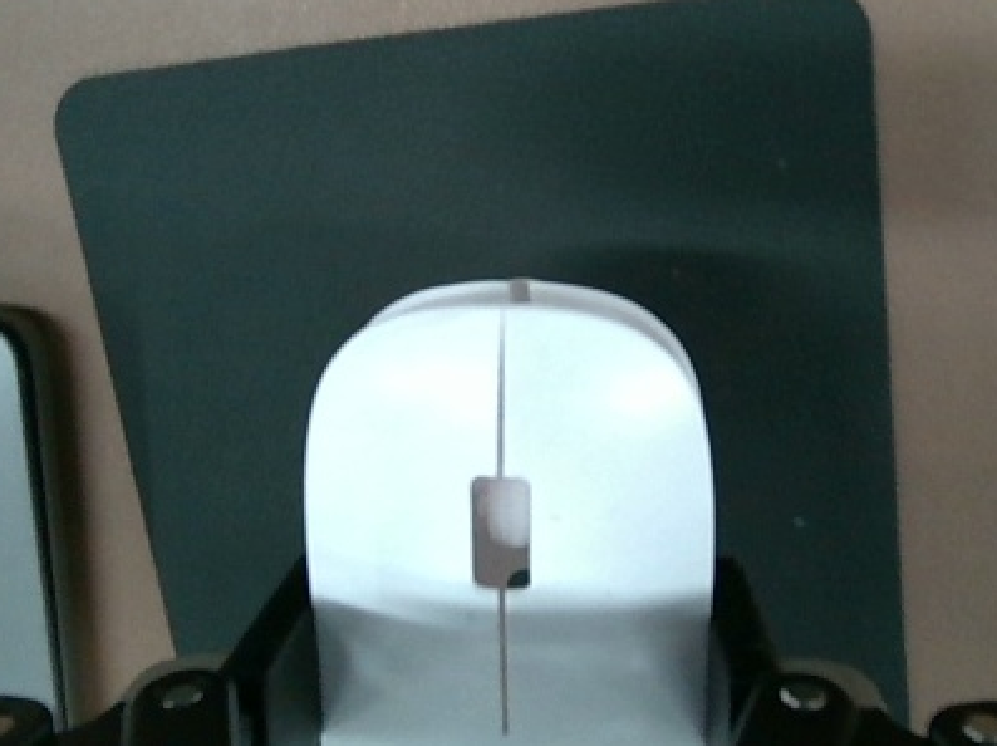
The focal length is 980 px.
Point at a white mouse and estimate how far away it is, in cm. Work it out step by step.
Pixel: (511, 491)
Endpoints: (310, 570), (711, 570)
Apparent size = 711 - 310 = 401 px
True size: about 5.6 cm
Distance = focal length * true size / apparent size = 980 * 5.6 / 401 = 13.7 cm
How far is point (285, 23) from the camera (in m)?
0.191
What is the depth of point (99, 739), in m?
0.113
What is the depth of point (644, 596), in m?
0.135
